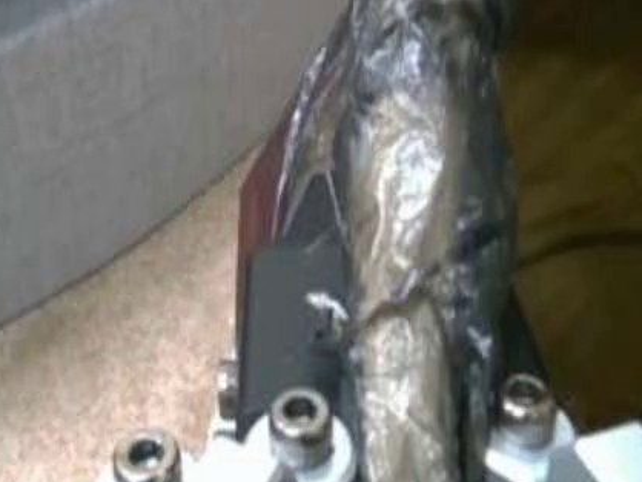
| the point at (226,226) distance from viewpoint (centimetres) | 62.1 |
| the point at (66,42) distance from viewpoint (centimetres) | 48.2 |
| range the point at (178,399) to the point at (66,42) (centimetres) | 19.9 |
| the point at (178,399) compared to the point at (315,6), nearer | point at (178,399) |
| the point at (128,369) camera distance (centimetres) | 53.5 |
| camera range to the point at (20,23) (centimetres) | 46.0 |
